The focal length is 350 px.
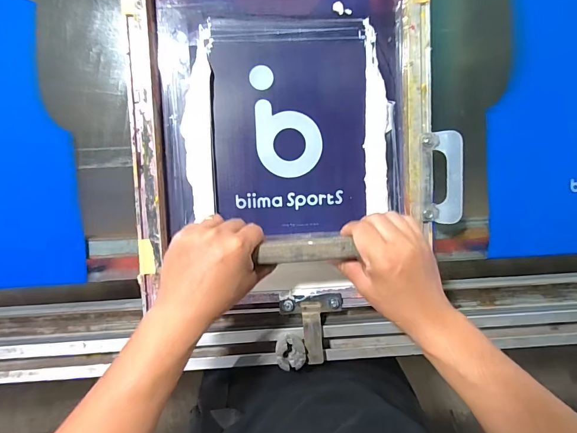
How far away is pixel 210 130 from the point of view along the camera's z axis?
47.8 centimetres

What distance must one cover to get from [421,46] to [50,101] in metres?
0.50

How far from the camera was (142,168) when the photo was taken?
0.46 meters

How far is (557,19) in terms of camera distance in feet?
1.56

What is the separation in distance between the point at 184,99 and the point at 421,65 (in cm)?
32.4

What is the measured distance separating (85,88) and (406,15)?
441 mm

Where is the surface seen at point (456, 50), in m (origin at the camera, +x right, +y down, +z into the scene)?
(0.494, -0.492, 1.007)

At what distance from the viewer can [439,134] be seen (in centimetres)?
45.2

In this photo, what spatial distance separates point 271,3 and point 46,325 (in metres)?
0.54

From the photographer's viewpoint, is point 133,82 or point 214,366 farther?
point 214,366

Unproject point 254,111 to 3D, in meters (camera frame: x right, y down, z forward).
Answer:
(-0.048, -0.147, 0.480)

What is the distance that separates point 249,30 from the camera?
46.3cm

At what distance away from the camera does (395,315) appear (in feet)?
1.23

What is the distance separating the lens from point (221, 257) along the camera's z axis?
0.34 metres

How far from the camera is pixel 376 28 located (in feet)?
1.54

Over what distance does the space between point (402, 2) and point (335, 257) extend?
1.171 ft

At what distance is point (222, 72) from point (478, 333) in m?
0.43

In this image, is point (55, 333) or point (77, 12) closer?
point (77, 12)

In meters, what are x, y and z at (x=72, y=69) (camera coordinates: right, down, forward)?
(-0.293, -0.200, 0.459)

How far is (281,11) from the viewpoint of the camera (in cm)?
46.4
